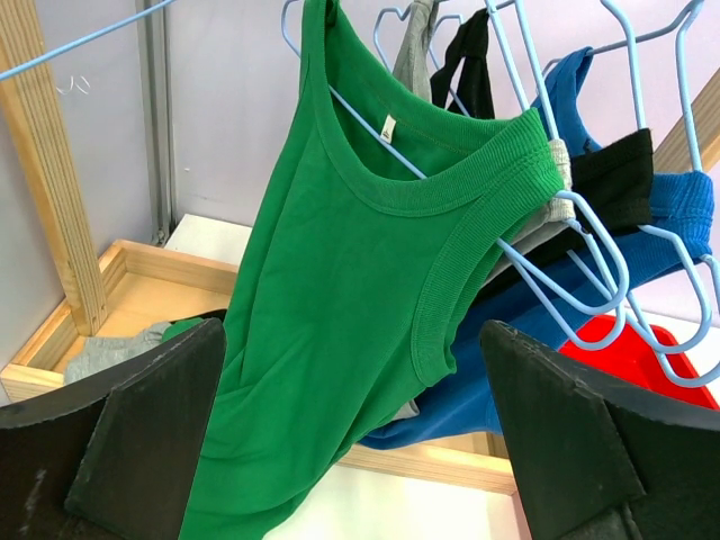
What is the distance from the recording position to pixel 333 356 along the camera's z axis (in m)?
0.387

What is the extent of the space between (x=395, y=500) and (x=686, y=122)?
43.8 cm

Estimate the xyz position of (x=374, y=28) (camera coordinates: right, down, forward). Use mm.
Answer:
(16, -321, 568)

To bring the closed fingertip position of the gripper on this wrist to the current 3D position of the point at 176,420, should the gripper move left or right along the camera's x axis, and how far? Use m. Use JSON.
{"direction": "left", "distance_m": 0.044}

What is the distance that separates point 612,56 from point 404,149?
455mm

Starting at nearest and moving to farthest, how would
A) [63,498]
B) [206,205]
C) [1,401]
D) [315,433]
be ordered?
[63,498], [315,433], [1,401], [206,205]

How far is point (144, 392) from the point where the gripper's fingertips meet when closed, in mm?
72

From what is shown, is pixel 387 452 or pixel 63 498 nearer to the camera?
pixel 63 498

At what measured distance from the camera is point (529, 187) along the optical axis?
0.213m

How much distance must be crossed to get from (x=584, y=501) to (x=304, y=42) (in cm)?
39.0

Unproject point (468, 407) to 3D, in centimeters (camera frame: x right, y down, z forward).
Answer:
(8.8, 10.9, 35.8)

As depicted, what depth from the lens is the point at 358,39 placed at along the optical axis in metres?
0.330

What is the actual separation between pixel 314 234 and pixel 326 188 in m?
0.044

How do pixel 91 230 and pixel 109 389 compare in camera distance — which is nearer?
pixel 109 389

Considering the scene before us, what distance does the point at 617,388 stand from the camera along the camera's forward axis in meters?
0.087

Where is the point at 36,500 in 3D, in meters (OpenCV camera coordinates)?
(-0.047, 0.033, 0.063)

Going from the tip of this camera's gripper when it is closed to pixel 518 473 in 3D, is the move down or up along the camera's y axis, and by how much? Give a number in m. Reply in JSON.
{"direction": "down", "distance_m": 0.034}

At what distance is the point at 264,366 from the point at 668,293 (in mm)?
817

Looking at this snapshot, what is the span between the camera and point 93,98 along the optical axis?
0.488 metres

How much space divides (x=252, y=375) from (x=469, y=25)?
37.9cm

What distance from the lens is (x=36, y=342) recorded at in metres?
0.465

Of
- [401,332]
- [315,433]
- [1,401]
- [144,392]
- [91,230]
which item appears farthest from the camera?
[91,230]

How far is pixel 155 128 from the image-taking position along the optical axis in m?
0.649

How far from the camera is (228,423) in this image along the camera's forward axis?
1.354ft

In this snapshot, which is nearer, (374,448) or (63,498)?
(63,498)

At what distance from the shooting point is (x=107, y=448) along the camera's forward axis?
0.256ft

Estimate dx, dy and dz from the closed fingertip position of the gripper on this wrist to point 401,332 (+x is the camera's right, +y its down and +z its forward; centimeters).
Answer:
(3.0, 2.2, 16.0)
